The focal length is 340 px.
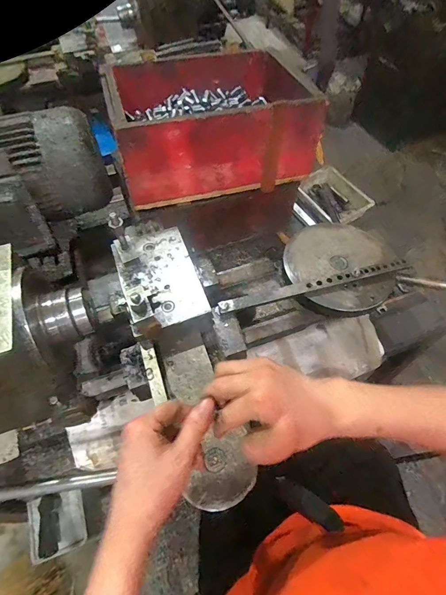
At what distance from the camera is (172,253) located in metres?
0.53

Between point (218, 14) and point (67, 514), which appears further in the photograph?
point (218, 14)

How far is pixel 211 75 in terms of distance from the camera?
26.99 inches

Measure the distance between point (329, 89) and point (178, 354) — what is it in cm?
259.3

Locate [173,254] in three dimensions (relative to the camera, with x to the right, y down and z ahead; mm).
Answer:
(-78, -68, 533)

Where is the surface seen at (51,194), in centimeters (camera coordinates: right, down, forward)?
(-30.6, -18.4, 59.9)

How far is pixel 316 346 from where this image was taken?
618 millimetres

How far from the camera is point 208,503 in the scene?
14.84 inches

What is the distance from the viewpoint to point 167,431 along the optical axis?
1.009 feet

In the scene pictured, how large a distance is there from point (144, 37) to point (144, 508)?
1.30 m

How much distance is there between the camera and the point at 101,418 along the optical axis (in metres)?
0.57

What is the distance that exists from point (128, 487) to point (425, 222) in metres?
1.89

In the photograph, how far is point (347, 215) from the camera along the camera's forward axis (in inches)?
33.31

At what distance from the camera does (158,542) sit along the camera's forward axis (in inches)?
44.11

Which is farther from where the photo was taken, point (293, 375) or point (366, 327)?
point (366, 327)

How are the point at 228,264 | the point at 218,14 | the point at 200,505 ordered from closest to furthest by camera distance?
the point at 200,505
the point at 228,264
the point at 218,14

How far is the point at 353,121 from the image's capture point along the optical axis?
2430 mm

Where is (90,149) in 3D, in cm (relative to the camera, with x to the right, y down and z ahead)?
(-23.8, -26.7, 60.7)

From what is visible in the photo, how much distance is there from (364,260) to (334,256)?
0.05 m

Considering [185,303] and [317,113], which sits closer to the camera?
[185,303]

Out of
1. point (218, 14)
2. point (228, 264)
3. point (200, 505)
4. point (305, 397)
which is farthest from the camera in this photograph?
point (218, 14)

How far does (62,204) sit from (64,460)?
455 millimetres

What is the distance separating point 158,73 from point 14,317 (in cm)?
53.7
